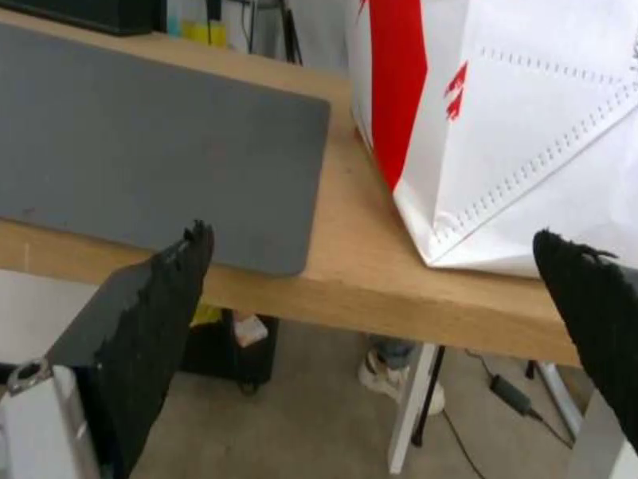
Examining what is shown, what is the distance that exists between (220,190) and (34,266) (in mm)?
100

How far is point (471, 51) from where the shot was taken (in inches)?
7.48

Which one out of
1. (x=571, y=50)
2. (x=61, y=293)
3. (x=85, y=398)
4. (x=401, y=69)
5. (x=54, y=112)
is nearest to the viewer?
(x=85, y=398)

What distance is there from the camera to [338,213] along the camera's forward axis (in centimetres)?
25.1

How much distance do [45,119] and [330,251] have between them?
237mm

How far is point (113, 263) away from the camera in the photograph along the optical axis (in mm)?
194

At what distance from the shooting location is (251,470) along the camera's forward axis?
0.965 meters

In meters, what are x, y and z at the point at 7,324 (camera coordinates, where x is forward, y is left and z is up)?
(1.070, 0.823, -0.170)

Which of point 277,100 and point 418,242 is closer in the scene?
point 418,242

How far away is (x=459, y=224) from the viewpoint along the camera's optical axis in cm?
20.9

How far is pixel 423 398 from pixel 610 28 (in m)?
1.003

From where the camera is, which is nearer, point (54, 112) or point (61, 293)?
point (54, 112)

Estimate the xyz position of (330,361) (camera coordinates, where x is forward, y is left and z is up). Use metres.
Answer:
(1.294, -0.042, -0.306)

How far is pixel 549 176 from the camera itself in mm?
199

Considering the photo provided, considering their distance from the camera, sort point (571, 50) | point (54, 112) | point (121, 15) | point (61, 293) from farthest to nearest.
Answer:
1. point (61, 293)
2. point (121, 15)
3. point (54, 112)
4. point (571, 50)

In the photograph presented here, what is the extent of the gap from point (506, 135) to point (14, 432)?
8.16 inches

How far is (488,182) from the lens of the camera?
203 millimetres

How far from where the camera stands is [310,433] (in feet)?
3.528

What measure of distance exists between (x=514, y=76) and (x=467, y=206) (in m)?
0.054

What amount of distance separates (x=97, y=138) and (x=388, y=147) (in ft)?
0.681

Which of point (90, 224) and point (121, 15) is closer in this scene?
point (90, 224)

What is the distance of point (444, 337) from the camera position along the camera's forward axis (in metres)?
0.196

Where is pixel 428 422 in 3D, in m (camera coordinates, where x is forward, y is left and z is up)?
(1.179, -0.339, -0.424)
